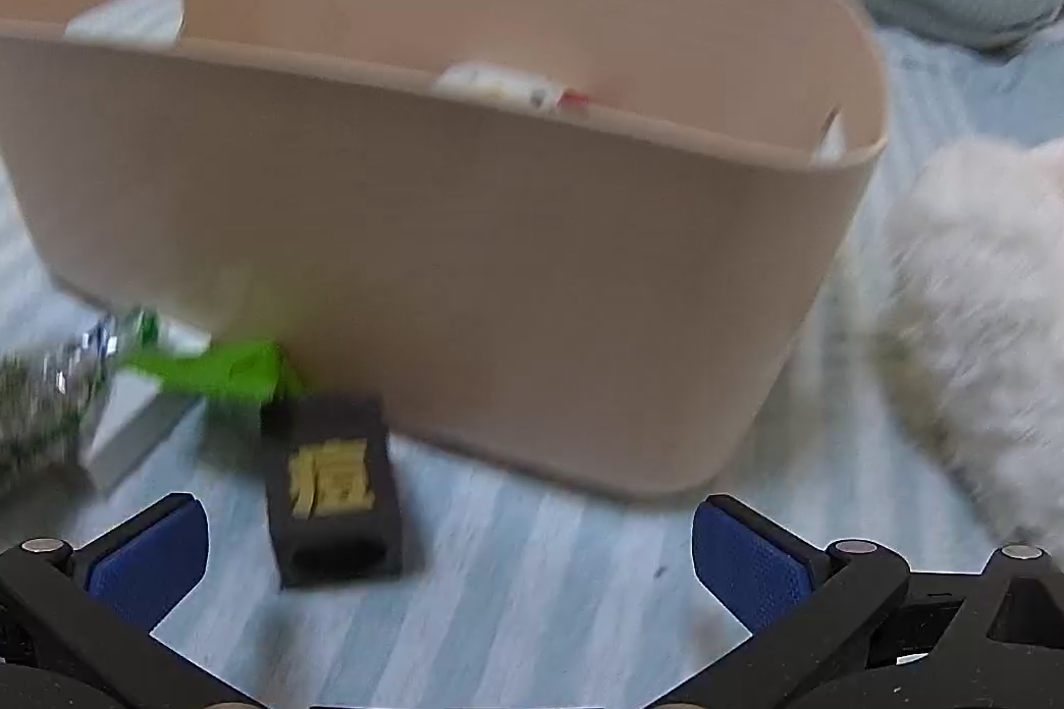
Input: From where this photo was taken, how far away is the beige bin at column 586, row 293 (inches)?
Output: 6.4 in
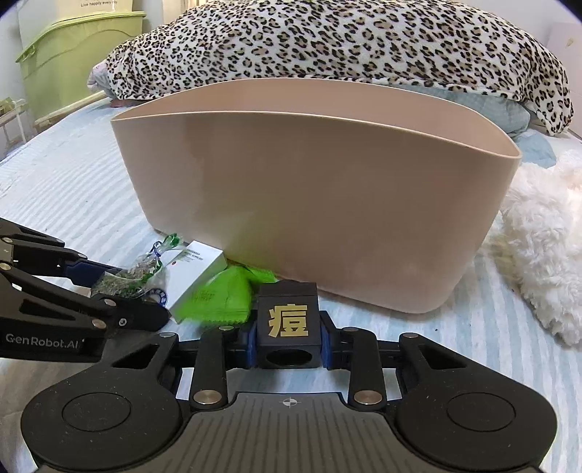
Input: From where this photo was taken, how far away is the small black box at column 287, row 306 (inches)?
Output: 4.9 in
